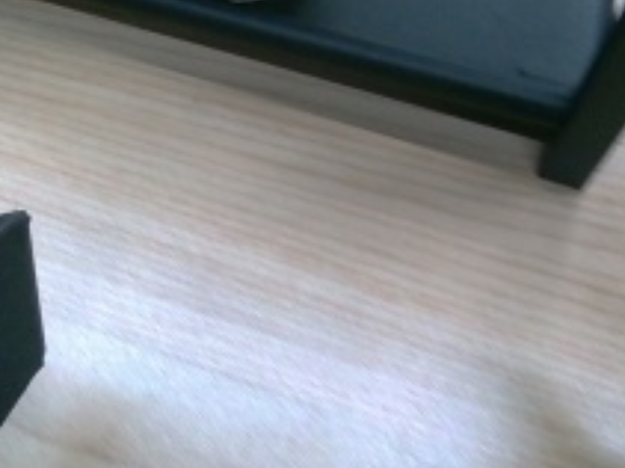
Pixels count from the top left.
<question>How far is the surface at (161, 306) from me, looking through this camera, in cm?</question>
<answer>approx. 11.9cm</answer>
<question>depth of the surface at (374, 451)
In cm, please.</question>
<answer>approx. 10.8cm</answer>
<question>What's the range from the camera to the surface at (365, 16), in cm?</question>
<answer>approx. 14.5cm</answer>
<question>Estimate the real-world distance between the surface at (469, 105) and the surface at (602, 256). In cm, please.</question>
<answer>approx. 4.1cm</answer>
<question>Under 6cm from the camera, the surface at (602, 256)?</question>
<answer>nope</answer>
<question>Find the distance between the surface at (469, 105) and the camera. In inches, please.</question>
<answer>approx. 5.3in</answer>
